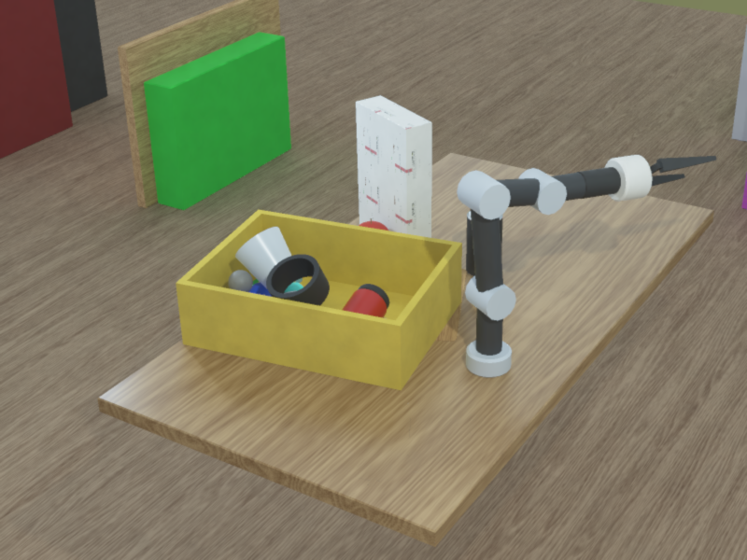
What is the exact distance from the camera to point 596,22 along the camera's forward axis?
240.65 inches

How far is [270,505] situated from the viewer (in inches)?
110.54

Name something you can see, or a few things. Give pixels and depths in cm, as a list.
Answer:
- cup (263, 253): 202.1 cm
- ball (240, 281): 202.9 cm

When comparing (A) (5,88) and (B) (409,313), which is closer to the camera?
(B) (409,313)

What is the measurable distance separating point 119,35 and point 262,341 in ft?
14.755

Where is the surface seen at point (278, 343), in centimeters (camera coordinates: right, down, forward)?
(-15.5, 10.3, 194.4)

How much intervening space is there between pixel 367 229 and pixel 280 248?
0.595 feet

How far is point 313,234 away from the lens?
2174mm

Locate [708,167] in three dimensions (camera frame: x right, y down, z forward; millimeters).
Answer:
(1263, -425, 4475)

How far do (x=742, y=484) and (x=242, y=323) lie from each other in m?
1.470

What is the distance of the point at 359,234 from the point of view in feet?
7.002

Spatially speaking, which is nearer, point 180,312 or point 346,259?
point 180,312

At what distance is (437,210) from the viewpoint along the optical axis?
2.471 metres

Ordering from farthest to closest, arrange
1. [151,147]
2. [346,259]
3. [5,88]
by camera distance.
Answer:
[5,88] → [151,147] → [346,259]

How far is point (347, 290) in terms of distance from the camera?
2173 mm

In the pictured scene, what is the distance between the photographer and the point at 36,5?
15.289ft

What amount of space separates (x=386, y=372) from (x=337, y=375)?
0.089 metres

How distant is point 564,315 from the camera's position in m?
2.085
